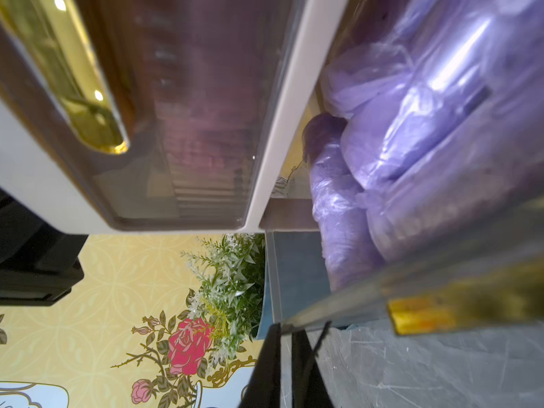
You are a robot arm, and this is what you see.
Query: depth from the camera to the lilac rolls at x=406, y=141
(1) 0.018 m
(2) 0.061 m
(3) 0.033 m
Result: (2)
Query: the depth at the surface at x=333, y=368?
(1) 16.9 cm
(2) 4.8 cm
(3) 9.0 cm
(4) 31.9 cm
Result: (4)
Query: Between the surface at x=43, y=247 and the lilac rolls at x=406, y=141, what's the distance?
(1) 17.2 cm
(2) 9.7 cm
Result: (1)
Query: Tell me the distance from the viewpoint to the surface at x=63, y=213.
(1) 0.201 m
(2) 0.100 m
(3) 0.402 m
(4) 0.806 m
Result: (2)
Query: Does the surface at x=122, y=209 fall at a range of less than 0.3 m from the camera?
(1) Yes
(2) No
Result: (1)
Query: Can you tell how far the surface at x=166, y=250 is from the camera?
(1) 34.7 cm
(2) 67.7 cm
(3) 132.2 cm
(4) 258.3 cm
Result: (2)
